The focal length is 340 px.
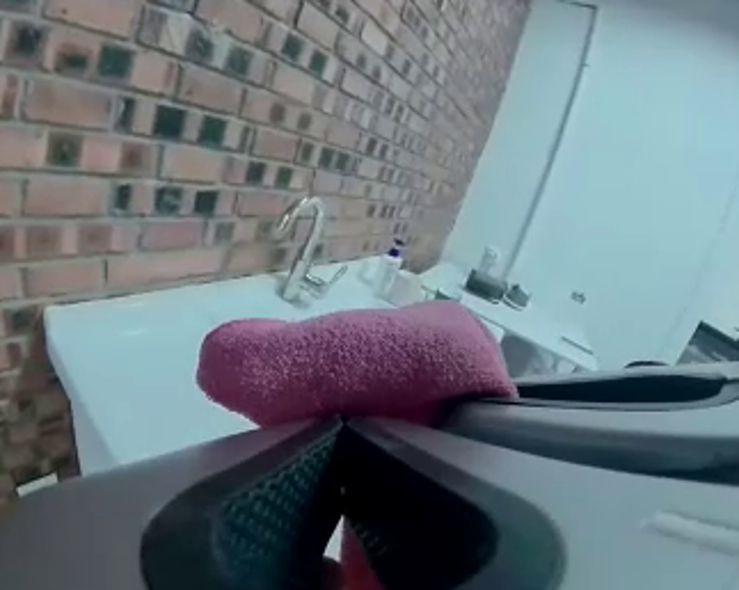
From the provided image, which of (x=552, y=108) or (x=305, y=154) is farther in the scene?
(x=552, y=108)

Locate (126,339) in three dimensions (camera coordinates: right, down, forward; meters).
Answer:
(-0.350, 0.073, 0.434)

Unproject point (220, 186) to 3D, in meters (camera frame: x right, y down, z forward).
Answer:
(-0.254, -0.185, 0.537)

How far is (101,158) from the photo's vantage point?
0.35 m

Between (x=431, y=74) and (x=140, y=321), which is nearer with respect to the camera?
(x=140, y=321)

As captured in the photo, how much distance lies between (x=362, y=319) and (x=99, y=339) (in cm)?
47.1

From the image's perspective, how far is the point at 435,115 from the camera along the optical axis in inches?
42.42

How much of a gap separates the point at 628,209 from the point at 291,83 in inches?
65.96

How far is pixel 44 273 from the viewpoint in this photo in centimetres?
35.0

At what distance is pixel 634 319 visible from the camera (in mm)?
1511

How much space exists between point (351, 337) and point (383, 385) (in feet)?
0.07

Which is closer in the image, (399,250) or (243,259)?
(243,259)

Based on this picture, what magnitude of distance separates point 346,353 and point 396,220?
1.16 meters

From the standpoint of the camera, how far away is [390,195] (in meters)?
1.09

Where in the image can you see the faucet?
[300, 245]

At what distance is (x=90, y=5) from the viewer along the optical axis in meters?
0.23

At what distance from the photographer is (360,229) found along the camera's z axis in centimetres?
103.4

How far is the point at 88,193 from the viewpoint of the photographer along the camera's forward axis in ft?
1.16
